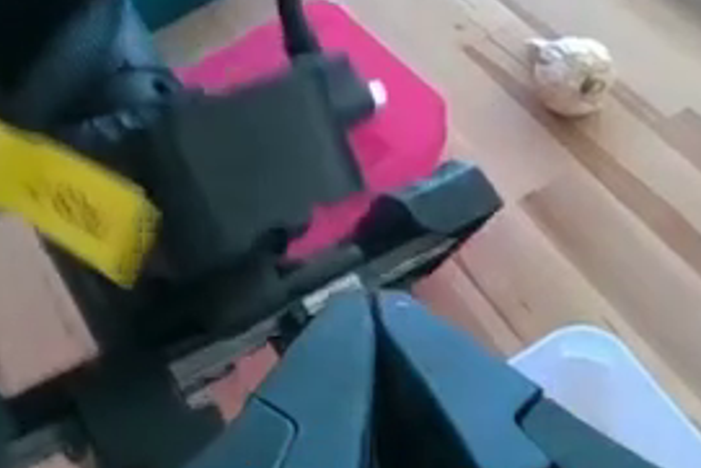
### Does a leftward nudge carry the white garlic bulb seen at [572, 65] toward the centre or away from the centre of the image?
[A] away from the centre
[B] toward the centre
B

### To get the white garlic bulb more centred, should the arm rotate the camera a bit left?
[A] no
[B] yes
A

